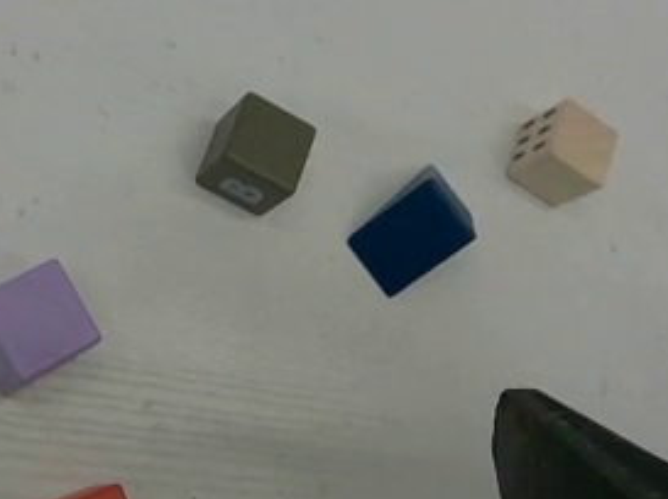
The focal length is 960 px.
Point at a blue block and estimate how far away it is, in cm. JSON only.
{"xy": [412, 231], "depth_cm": 36.5}
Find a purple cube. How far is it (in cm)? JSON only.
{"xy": [33, 326], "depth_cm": 28.6}
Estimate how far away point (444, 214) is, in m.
0.361
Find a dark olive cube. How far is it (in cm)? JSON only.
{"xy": [255, 152], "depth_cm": 33.1}
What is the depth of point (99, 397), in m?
0.319
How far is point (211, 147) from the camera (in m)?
0.350
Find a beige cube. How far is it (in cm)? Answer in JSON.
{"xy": [559, 152], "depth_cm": 38.7}
